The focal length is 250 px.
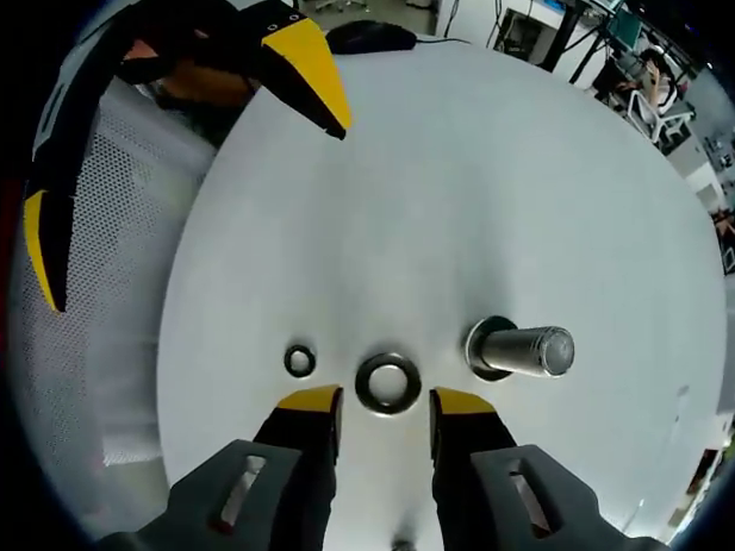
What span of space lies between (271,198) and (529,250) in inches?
6.83

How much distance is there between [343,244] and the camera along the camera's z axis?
0.14 metres

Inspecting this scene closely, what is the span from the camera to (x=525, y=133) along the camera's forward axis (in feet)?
0.54

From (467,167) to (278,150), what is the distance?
0.455 feet

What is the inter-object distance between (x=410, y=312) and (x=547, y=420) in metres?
0.12

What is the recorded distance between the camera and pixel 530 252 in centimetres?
13.9

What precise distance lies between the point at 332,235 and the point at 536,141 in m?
0.19

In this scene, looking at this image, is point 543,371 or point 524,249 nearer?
point 543,371

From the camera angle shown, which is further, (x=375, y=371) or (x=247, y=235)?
(x=247, y=235)

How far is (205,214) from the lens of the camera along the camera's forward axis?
15.7 cm

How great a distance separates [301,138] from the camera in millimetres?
168

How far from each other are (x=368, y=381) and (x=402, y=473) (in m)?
0.06

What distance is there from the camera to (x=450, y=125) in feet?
0.55

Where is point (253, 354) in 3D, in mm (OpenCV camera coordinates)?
(-67, 45, 131)

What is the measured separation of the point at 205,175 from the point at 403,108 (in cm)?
17.3

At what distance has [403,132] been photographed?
0.541 feet

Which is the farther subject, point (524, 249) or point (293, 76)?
point (524, 249)

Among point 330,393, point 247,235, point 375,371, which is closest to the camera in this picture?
point 330,393

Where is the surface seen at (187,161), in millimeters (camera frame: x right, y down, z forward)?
(-155, -98, 160)

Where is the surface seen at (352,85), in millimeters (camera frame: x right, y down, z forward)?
(-16, -175, 184)

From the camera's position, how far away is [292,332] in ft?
0.44

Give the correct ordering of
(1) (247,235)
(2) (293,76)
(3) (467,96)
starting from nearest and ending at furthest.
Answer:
1. (2) (293,76)
2. (1) (247,235)
3. (3) (467,96)

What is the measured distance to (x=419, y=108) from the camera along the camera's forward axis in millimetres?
172
